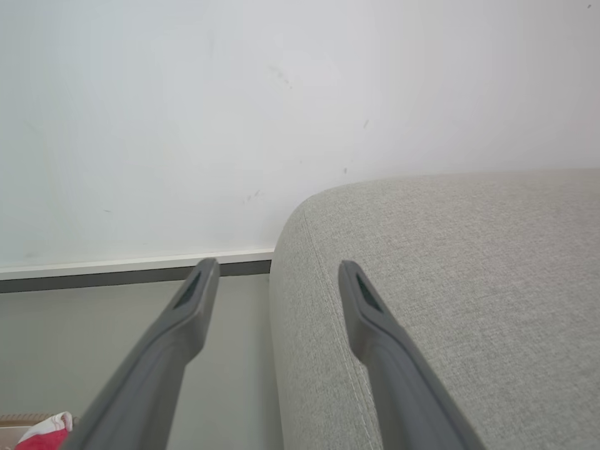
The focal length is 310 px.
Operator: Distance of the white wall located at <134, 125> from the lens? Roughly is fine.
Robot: It's 51 cm away.
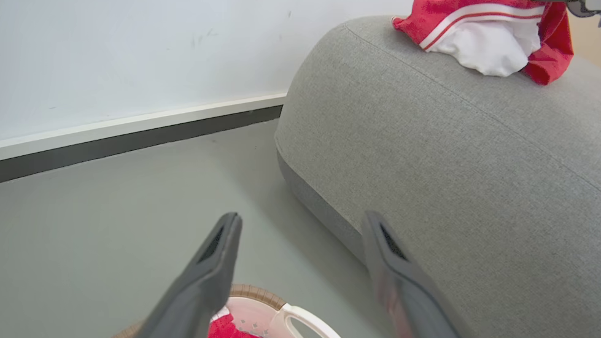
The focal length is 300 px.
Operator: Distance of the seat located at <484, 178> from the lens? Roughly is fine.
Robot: It's 31 cm away.
